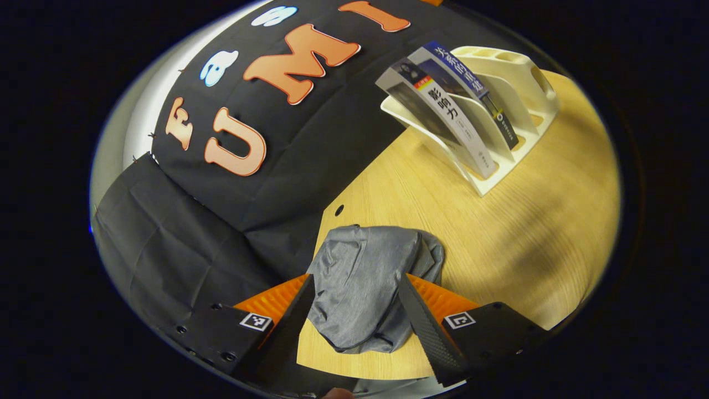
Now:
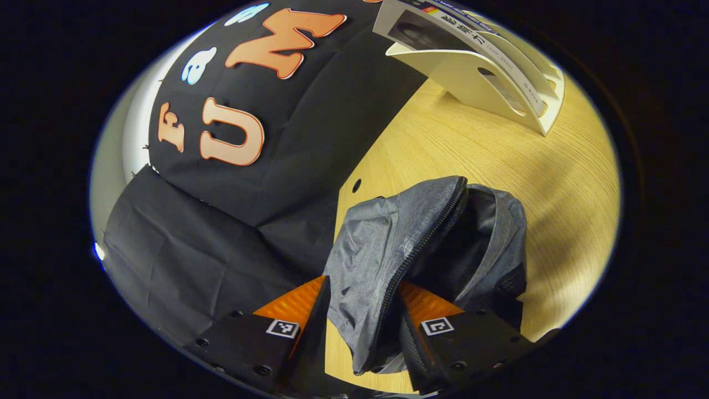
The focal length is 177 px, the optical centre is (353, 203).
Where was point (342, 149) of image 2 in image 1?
[331, 175]
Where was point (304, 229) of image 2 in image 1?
[287, 241]
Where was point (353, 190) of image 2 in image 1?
[336, 214]
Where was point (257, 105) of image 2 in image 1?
[264, 124]
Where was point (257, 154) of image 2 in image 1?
[256, 168]
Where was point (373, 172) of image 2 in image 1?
[354, 202]
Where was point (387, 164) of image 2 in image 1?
[366, 197]
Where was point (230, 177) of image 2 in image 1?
[227, 183]
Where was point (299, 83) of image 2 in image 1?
[305, 110]
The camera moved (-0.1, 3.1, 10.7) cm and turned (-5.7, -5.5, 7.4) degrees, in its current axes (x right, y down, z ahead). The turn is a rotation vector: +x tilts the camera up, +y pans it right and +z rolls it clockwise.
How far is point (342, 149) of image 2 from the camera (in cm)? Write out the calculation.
Same point in image 1: (331, 175)
Lens distortion: too large to triangulate
Estimated depth ≈ 65.6 cm
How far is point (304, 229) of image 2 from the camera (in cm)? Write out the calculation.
Same point in image 1: (287, 241)
Lens distortion: too large to triangulate
Estimated depth ≈ 92.3 cm
